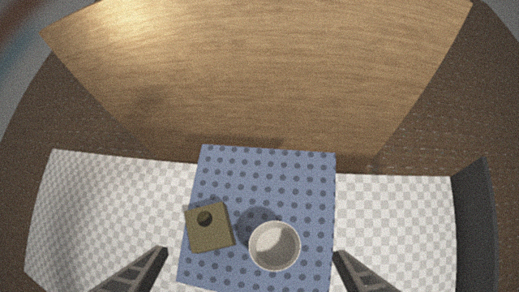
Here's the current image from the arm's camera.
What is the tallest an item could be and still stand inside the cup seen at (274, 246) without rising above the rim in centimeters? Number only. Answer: 9.0
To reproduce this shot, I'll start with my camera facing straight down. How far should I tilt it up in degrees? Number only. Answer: 27
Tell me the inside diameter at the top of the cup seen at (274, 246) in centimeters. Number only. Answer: 9.2
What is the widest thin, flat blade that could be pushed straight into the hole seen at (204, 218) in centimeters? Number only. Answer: 3.6
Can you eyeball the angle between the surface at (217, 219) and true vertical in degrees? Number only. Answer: 90
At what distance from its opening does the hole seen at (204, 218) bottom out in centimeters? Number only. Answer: 3.9
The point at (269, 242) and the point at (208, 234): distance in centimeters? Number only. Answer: 13.4
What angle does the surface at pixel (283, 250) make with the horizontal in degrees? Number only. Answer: 0
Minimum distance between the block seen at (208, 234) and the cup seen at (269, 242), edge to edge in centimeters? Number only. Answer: 4.2
